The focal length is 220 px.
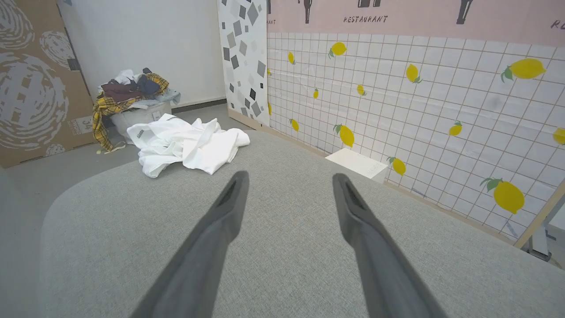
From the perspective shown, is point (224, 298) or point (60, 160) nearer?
point (224, 298)

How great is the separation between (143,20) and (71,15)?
0.413 metres

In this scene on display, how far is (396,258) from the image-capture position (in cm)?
6.5

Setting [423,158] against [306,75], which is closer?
[423,158]

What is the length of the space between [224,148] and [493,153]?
2.556 ft

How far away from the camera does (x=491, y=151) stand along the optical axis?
2.094 ft

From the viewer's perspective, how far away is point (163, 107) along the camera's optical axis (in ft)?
4.557

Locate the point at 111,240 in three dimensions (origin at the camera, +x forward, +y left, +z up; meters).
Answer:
(0.300, 0.240, -0.116)

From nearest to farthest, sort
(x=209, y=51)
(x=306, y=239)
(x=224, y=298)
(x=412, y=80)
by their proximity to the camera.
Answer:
(x=224, y=298) → (x=306, y=239) → (x=412, y=80) → (x=209, y=51)

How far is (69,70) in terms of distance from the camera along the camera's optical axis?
3.879 feet

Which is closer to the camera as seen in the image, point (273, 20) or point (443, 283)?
point (443, 283)

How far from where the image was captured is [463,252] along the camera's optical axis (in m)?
0.281

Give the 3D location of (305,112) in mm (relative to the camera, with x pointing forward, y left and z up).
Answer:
(1175, -125, 242)

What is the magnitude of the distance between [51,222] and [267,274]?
375 mm

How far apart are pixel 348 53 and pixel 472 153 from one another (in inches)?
22.47

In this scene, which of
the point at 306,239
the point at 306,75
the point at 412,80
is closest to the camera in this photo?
the point at 306,239

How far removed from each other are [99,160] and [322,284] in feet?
4.996

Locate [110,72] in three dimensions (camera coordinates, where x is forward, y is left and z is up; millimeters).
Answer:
(1511, 1222, 606)

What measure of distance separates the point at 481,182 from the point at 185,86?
2.044 m

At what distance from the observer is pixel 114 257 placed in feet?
0.903

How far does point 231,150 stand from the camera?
0.484 meters

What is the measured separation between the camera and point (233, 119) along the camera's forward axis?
1.770 m

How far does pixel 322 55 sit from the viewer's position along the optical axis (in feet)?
3.203
